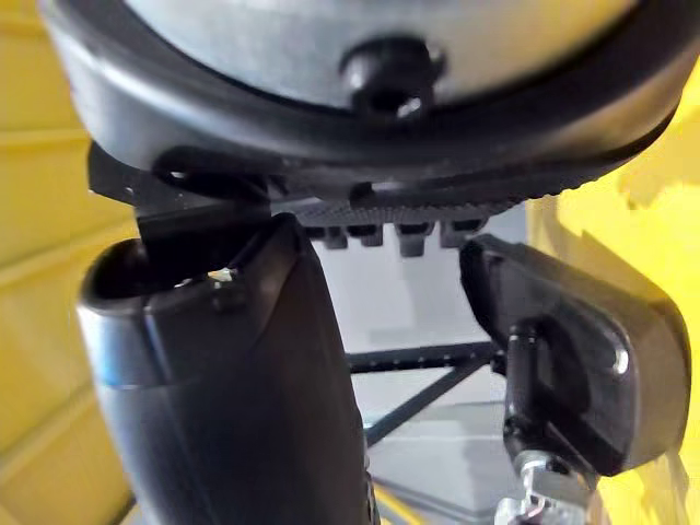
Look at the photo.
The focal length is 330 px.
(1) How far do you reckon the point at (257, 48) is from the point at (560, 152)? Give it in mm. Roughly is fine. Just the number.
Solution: 69
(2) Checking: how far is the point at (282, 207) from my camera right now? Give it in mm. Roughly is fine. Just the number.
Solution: 68
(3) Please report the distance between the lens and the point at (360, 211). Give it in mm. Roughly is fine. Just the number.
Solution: 67
